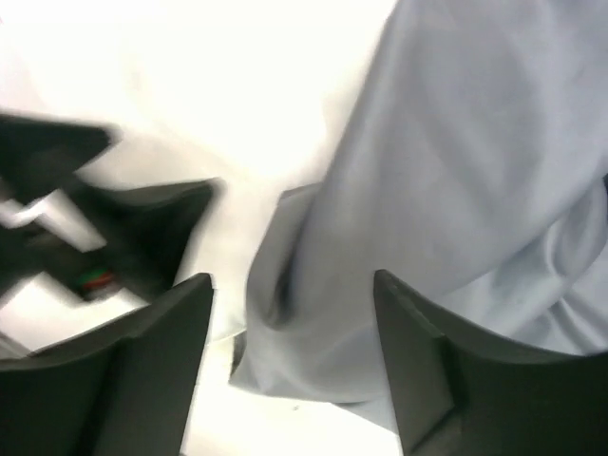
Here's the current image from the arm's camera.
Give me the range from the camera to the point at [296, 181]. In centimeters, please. 32.1 cm
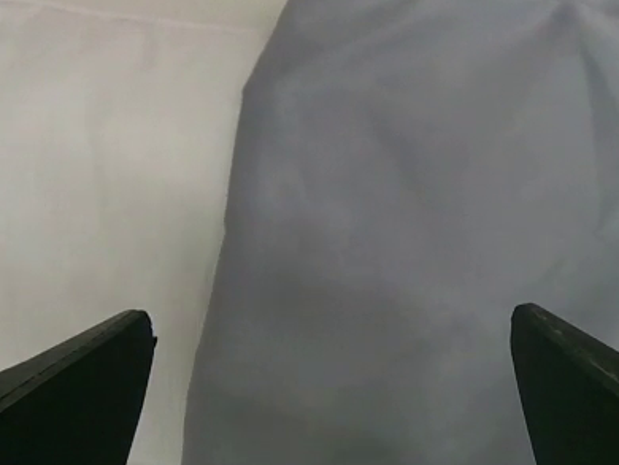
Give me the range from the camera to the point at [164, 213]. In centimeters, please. 29.7 cm
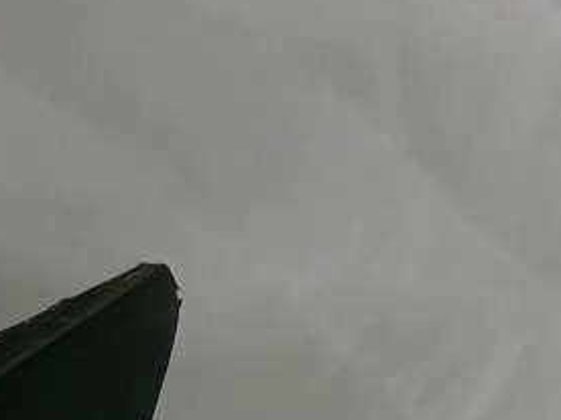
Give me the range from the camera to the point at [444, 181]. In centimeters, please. 29.9 cm
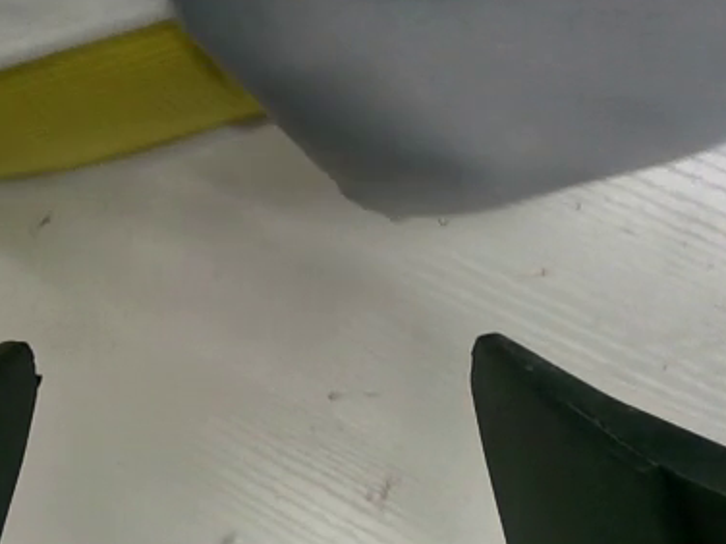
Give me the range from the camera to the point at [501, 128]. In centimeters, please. 21.6 cm
